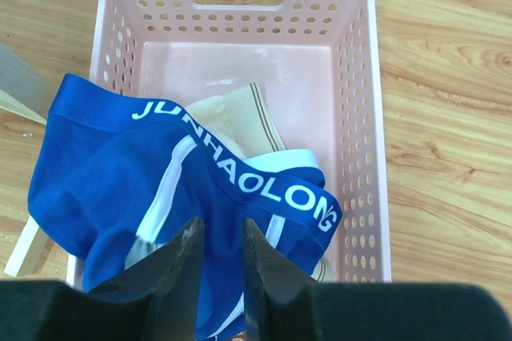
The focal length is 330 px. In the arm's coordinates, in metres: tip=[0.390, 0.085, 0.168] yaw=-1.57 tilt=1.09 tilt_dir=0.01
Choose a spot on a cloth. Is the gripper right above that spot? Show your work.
Cloth: at (137, 172)
Going straight down, the gripper lands at: (226, 235)
Offset right in the image ≈ -0.052 m
Offset up in the image ≈ 0.034 m
Image right, in the arm's axes = (cos(yaw), sin(yaw)) = (cos(-1.57), sin(-1.57)) = (0.001, -1.000)
Image up, in the arm's axes = (-sin(yaw), cos(yaw)) = (1.000, 0.001)
Move = offset right × image right + offset up × image up = -0.052 × (0.001, -1.000) + 0.034 × (1.000, 0.001) = (0.034, 0.052) m
New position = tip + move = (0.390, 0.085) + (0.034, 0.052) = (0.424, 0.137) m
Length of the move = √(0.034² + 0.052²) = 0.062 m
Lined up (within 0.02 m)? 0.062 ≥ 0.02, so no
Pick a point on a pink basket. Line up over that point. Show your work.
Pink basket: at (182, 50)
Going straight down, the gripper lands at: (226, 235)
Offset right in the image ≈ -0.049 m
Offset up in the image ≈ 0.188 m
Image right, in the arm's axes = (cos(yaw), sin(yaw)) = (cos(-1.57), sin(-1.57)) = (0.001, -1.000)
Image up, in the arm's axes = (-sin(yaw), cos(yaw)) = (1.000, 0.001)
Move = offset right × image right + offset up × image up = -0.049 × (0.001, -1.000) + 0.188 × (1.000, 0.001) = (0.188, 0.049) m
New position = tip + move = (0.390, 0.085) + (0.188, 0.049) = (0.578, 0.134) m
Length of the move = √(0.188² + 0.049²) = 0.194 m
Already lined up (within 0.02 m)? 0.194 ≥ 0.02, so no
